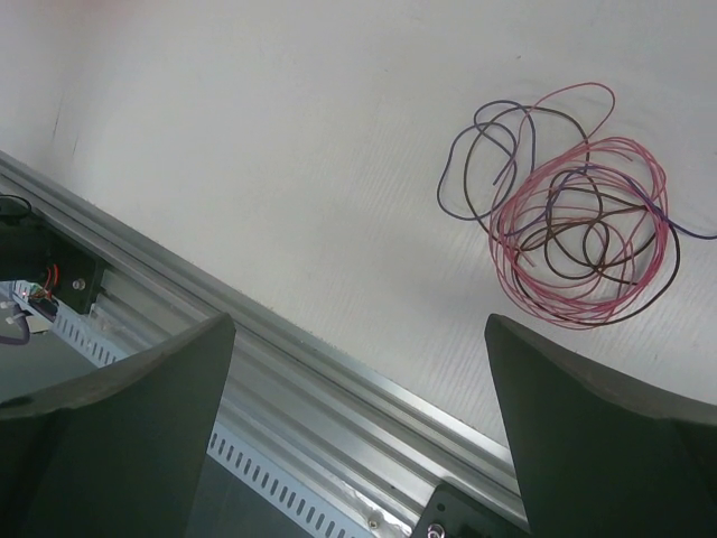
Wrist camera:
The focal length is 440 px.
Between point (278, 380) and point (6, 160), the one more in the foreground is point (278, 380).
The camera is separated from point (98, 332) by 49.1 cm.
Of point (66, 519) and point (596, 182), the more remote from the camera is point (596, 182).
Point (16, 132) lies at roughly 53.5 cm from the camera.
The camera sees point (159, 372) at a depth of 9.5 cm.
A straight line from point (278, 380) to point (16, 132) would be 46.5 cm long.
